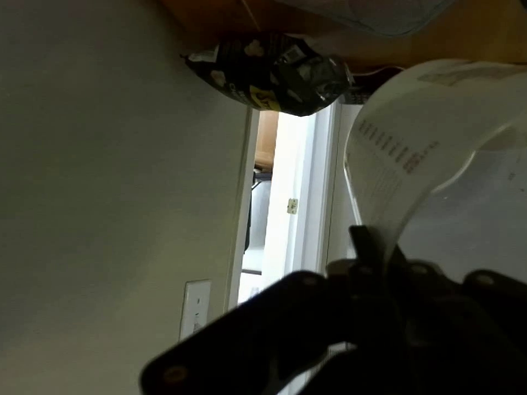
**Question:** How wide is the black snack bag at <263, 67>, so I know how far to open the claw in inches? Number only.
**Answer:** 3.2

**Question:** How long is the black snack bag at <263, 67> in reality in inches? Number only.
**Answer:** 6.3

